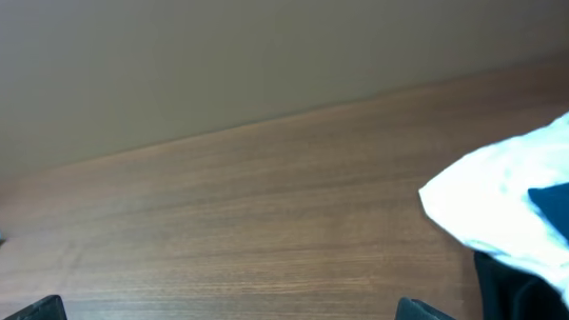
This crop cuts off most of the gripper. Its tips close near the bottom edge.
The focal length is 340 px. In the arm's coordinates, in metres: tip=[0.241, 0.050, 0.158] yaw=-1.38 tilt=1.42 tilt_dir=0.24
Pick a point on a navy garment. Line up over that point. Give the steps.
Navy garment: at (555, 199)
Where the gripper would land: below the picture
Gap right in the picture: about 0.217 m
Gap up in the picture: about 0.160 m
Picture right, in the arm's axes = (cos(yaw), sin(yaw)) = (cos(-1.38), sin(-1.38)) = (0.190, -0.982)
Picture up, in the arm's axes = (-sin(yaw), cos(yaw)) = (0.982, 0.190)
Move = gap right * picture right + gap up * picture up = 0.217 * (0.190, -0.982) + 0.160 * (0.982, 0.190) = (0.198, -0.183) m
Target = tip + move = (0.241, 0.050) + (0.198, -0.183) = (0.439, -0.133) m
Distance to move = sqrt(0.198^2 + (-0.183)^2) = 0.270 m
Lined up already (within 0.02 m)? 0.270 >= 0.02, so no
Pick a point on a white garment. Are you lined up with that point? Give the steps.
White garment: at (476, 201)
Where the gripper would land: below the picture
Gap right in the picture: about 0.174 m
Gap up in the picture: about 0.187 m
Picture right, in the arm's axes = (cos(yaw), sin(yaw)) = (cos(-1.38), sin(-1.38)) = (0.190, -0.982)
Picture up, in the arm's axes = (-sin(yaw), cos(yaw)) = (0.982, 0.190)
Move = gap right * picture right + gap up * picture up = 0.174 * (0.190, -0.982) + 0.187 * (0.982, 0.190) = (0.217, -0.135) m
Target = tip + move = (0.241, 0.050) + (0.217, -0.135) = (0.458, -0.085) m
Distance to move = sqrt(0.217^2 + (-0.135)^2) = 0.256 m
Lined up (within 0.02 m)? 0.256 >= 0.02, so no
